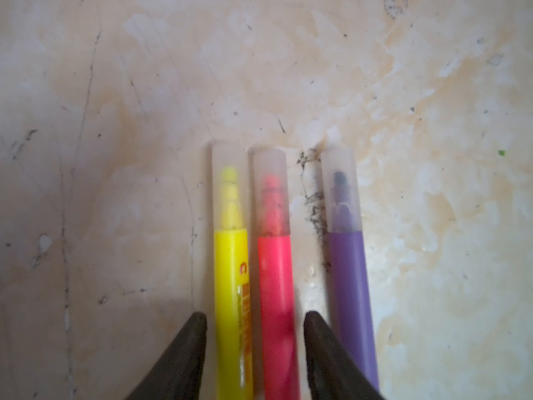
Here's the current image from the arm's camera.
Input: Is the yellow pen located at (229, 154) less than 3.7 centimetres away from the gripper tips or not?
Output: Nope.
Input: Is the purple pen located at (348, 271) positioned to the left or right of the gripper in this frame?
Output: Right.
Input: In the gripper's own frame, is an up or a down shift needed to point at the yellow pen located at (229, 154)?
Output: Go up.
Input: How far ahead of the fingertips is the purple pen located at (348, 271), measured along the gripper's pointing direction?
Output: 1 centimetre.
